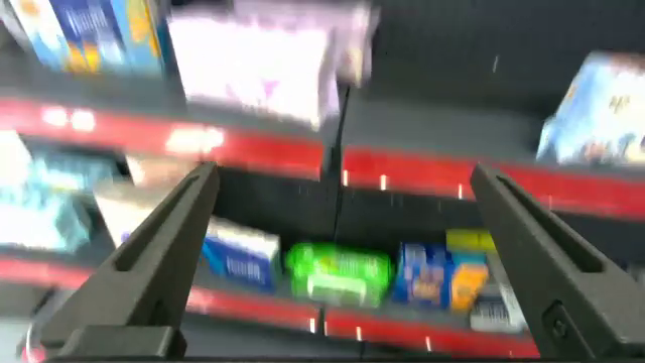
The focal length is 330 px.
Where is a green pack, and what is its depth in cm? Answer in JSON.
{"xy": [341, 276], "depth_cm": 60.9}
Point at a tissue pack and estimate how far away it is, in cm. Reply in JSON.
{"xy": [441, 276], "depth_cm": 60.8}
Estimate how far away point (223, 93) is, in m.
0.42
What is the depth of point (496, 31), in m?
0.55
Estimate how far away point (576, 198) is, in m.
0.38
